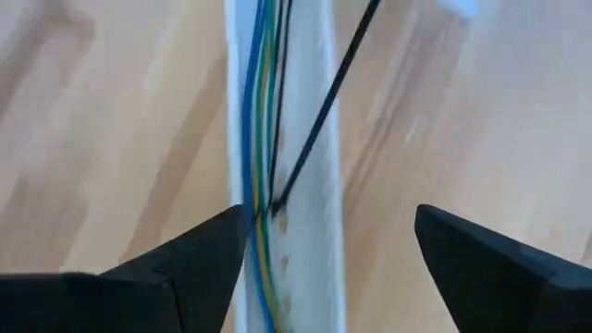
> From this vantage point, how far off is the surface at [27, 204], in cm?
17.7 centimeters.
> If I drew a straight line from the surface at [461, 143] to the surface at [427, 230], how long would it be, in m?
0.131 meters.
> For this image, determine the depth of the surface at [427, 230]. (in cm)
9.6 centimeters.
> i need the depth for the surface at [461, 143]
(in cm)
20.2 centimeters.
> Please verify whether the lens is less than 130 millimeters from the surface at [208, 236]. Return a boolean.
True
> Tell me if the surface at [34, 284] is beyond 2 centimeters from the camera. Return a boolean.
True
